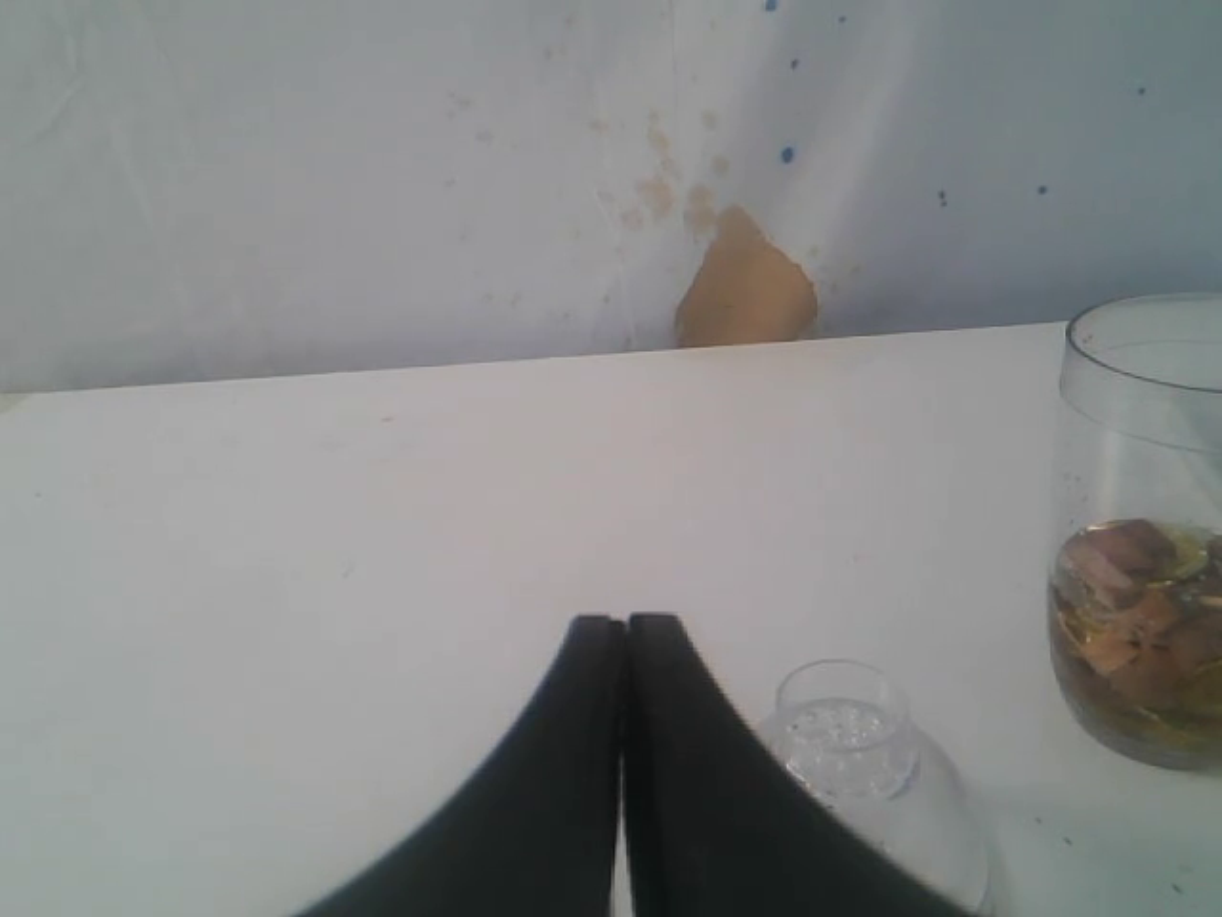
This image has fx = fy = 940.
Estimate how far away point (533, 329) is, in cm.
72.2
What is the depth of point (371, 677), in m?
0.41
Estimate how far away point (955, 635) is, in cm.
40.4
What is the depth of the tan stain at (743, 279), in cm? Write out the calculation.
True size ≈ 10.2 cm
Edge pixels: (739, 206), (747, 342)
Size in the image = sqrt((747 - 739)^2 + (342 - 206)^2) = 136 px
Depth = focal length * true size / size in the image = 940 * 10.2 / 136 = 70.5 cm
